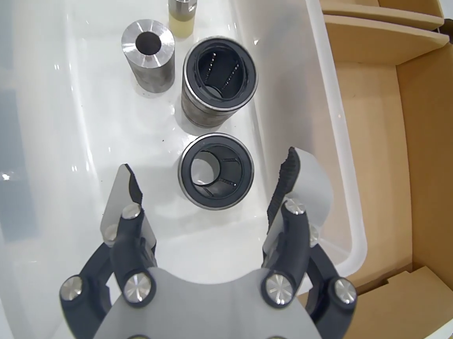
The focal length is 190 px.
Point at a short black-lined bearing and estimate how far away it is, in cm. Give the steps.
Position in the image: (205, 88)
Edge pixels: (182, 80), (257, 84)
Size in pixels = √((257 − 182)² + (84 − 80)²) = 75 px
Real size ≈ 5.1 cm
Depth = focal length × real size / size in pixels = 190 × 5.1 / 75 = 12.9 cm
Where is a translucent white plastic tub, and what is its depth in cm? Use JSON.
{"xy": [60, 108], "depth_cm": 16.9}
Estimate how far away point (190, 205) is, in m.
0.194
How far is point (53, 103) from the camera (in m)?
0.168
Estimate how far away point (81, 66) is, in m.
0.174
